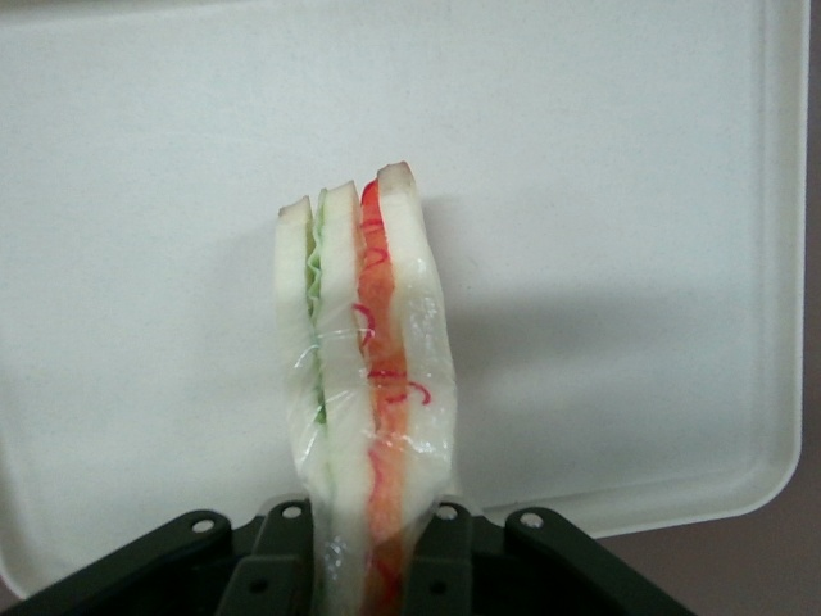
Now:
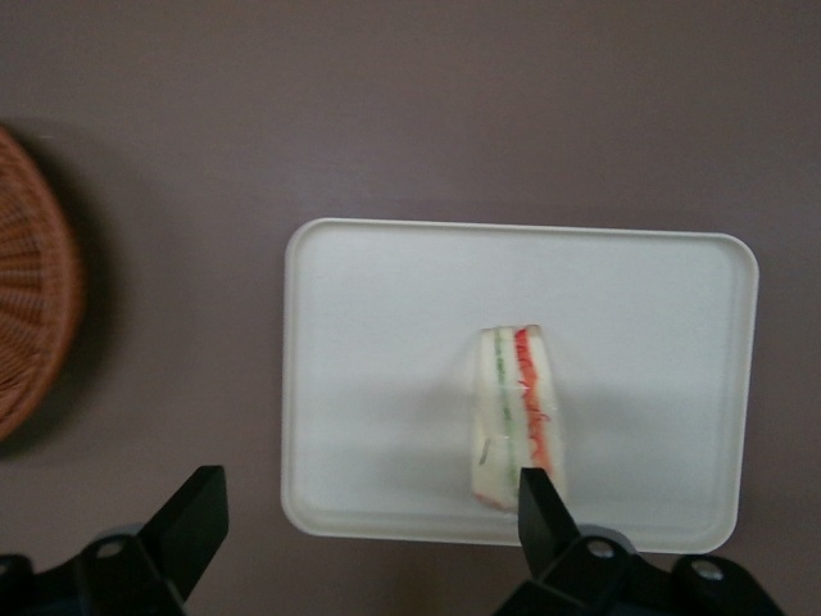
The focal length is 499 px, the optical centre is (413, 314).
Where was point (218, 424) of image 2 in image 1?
out of view
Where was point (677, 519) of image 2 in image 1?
[697, 463]
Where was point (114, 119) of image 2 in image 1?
out of view
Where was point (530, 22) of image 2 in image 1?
out of view
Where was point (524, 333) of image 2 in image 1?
[374, 189]
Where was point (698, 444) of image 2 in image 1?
[718, 333]
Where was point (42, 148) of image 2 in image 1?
out of view
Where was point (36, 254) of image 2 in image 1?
out of view
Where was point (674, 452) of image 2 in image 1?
[679, 354]
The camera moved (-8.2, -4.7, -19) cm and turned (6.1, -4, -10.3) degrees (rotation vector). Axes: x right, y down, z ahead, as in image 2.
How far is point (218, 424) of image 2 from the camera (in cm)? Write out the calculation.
In image 1: out of view, so can't triangulate
Depth by eye ≈ 42.3 cm
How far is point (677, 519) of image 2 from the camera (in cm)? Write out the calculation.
In image 1: (697, 463)
Lens distortion: small
Without the rotation = (697, 463) rotated by (-6.1, 4, 10.3) degrees = (720, 588)
Disparity in y = 588 - 519 = 69 px
Pixels from centre = 588 - 314 = 274 px
Depth = (focal length × move down - pixels from centre × move ahead) / disparity = (499 × (-4.7) - 274 × (-19)) / 69 = (-2345.3 - (-5206)) / 69 = 2860.7 / 69 = 41.5 cm
